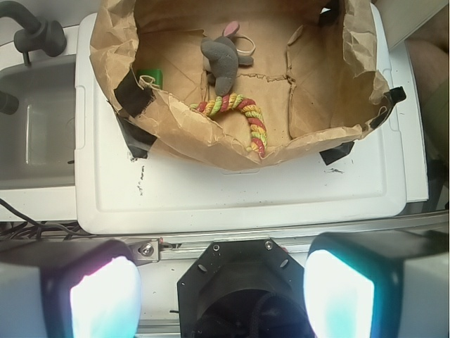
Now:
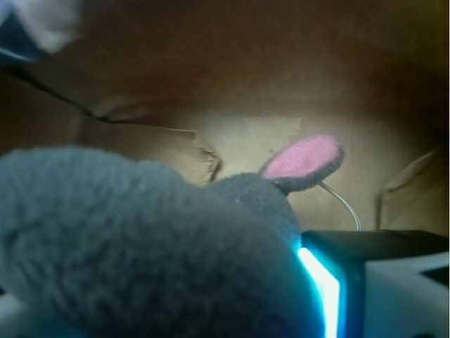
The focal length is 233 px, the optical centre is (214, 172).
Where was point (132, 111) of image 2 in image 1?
[159, 24]
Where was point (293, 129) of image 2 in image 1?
[245, 27]
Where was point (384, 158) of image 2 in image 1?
[286, 35]
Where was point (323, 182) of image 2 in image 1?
[262, 49]
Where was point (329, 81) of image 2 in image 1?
[258, 1]
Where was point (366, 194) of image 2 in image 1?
[281, 52]
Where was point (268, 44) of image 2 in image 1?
out of view
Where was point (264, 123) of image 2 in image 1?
[230, 25]
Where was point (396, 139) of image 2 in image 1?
[290, 26]
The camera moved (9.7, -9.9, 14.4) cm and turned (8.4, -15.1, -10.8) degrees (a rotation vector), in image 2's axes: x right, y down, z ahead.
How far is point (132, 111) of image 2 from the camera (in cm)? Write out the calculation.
Same point in image 1: (159, 24)
Lens distortion: too large to triangulate
Depth ≈ 15.8 cm
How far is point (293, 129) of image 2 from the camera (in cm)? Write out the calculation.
Same point in image 1: (245, 27)
Lens distortion: too large to triangulate
Depth ≈ 14.4 cm
